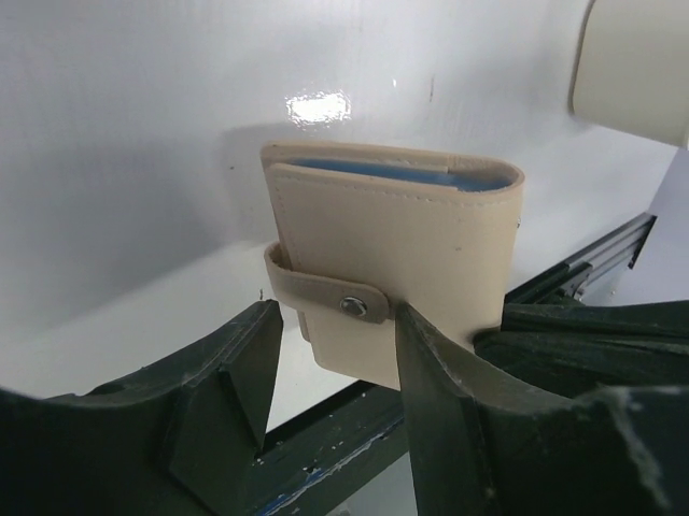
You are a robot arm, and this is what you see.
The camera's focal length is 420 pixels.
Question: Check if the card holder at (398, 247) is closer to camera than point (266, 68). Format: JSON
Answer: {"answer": true}

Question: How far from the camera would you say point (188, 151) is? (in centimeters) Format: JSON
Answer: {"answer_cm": 14.7}

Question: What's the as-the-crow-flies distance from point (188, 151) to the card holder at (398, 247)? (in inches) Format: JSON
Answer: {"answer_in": 3.2}

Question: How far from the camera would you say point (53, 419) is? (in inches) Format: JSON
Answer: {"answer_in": 1.7}

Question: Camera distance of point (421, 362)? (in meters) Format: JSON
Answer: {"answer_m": 0.093}

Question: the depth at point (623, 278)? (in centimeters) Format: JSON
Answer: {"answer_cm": 69.9}

